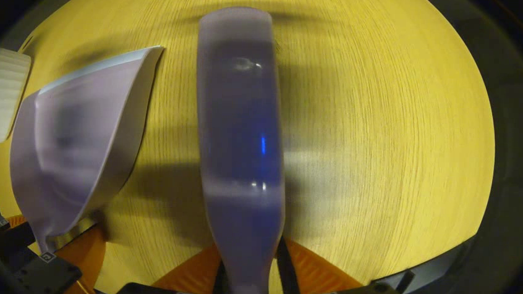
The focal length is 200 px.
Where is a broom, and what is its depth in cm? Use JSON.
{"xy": [240, 126], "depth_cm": 8.2}
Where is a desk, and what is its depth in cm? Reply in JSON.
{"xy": [382, 126], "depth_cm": 12.4}
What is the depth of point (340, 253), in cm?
14.1
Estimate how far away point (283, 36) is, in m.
0.12
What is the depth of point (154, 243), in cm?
14.9
